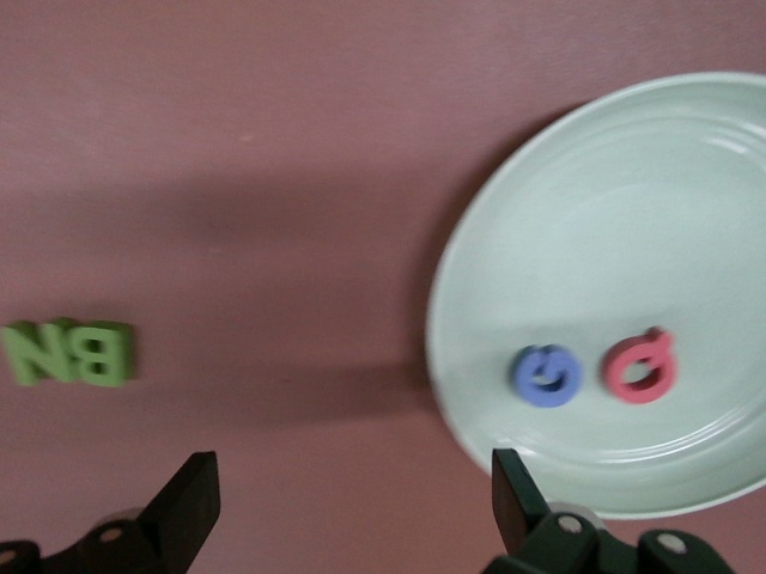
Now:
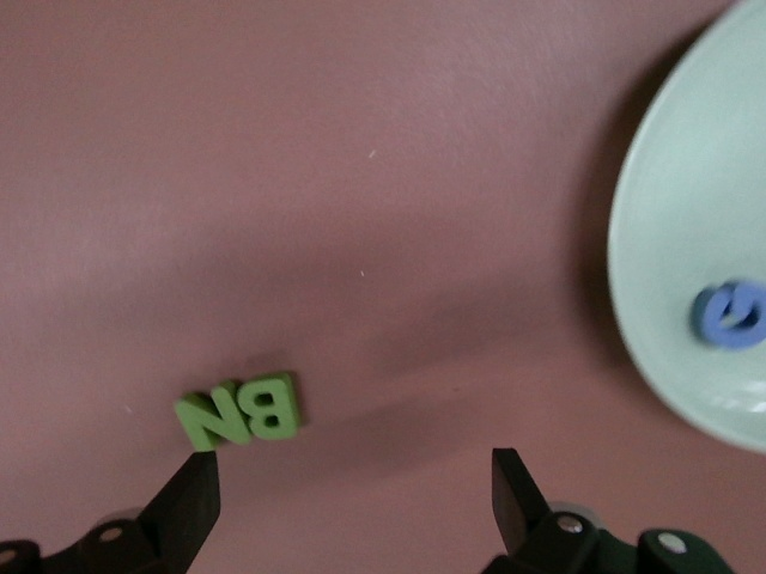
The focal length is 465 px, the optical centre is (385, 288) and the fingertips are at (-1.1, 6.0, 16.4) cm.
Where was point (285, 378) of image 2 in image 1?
[121, 331]
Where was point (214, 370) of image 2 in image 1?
[53, 306]
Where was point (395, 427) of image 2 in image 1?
[223, 400]
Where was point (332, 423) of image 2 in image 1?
[162, 382]
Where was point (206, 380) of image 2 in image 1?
[43, 313]
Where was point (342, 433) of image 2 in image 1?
[171, 394]
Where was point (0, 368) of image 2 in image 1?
out of view
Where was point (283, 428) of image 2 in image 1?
[110, 377]
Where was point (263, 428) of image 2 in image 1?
[91, 373]
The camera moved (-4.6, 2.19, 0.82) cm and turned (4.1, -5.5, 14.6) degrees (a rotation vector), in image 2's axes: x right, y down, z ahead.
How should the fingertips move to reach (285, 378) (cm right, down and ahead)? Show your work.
Match in image 1: (121, 331)
Lens distortion: small
Corrected for the turn = (121, 331) rotated by (-4.1, 5.5, -14.6) degrees = (196, 420)
Parallax in x = 196 - 285 = -89 px
Pixels from centre = 196 - 385 = -189 px
Depth = (focal length × move right - pixels from centre × move ahead) / parallax = (465 × (-4.6) - (-189) × 0.82) / (-89) = (-2139 - (-154.98)) / (-89) = -1984.02 / (-89) = 22.3 cm
Right of the camera = (x - centre x) × depth / focal length = (285 - 385) × 22.3 / 465 = -4.8 cm
Down from the camera = (y - centre y) × depth / focal length = (378 - 288) × 22.3 / 465 = 4.3 cm
Offset = (right, down, depth) - fingertips = (-4.8, 4.3, 22.3) - (-1.1, 6.0, 16.4) = (-3.7, -1.7, 5.9) cm
Between the fingers? no
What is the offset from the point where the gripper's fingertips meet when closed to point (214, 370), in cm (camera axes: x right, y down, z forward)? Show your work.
Match in image 1: (53, 306)
Lens distortion: small
Corrected for the turn = (53, 306) rotated by (-4.1, 5.5, -14.6) degrees = (131, 411)
Parallax in x = 131 - 214 = -83 px
Pixels from centre = 131 - 385 = -254 px
Depth = (focal length × move right - pixels from centre × move ahead) / parallax = (465 × (-4.6) - (-254) × 0.82) / (-83) = (-2139 - (-208.28)) / (-83) = -1930.72 / (-83) = 23.3 cm
Right of the camera = (x - centre x) × depth / focal length = (214 - 385) × 23.3 / 465 = -8.6 cm
Down from the camera = (y - centre y) × depth / focal length = (370 - 288) × 23.3 / 465 = 4.1 cm
Offset = (right, down, depth) - fingertips = (-8.6, 4.1, 23.3) - (-1.1, 6.0, 16.4) = (-7.5, -1.9, 6.9) cm
Between the fingers? no
